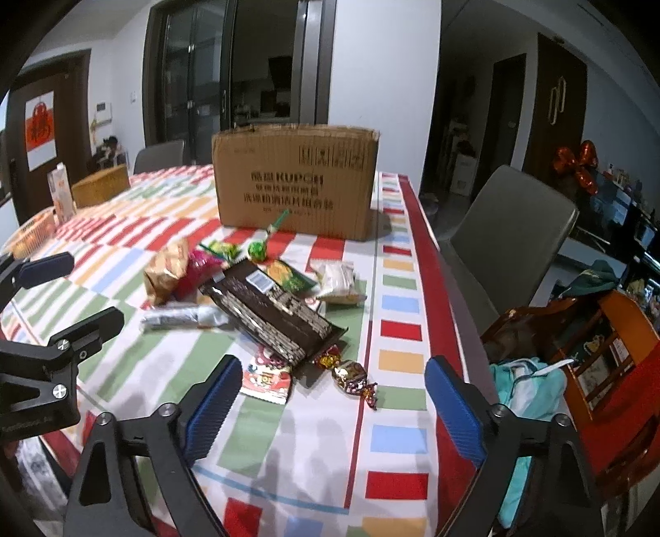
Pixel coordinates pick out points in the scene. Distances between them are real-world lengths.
**Question:** How far would I have to move to get from the spot at pixel [135, 291] to the spot at pixel [347, 398] in a straight line?
**Answer:** It comes to 28.6 centimeters.

**Question:** Estimate depth: the spot at pixel [135, 291].
**Answer:** Roughly 25.3 centimeters.

**Question:** how far away is the spot at pixel [166, 365] from the spot at pixel [510, 134]
**Answer:** Around 324.0 centimeters.

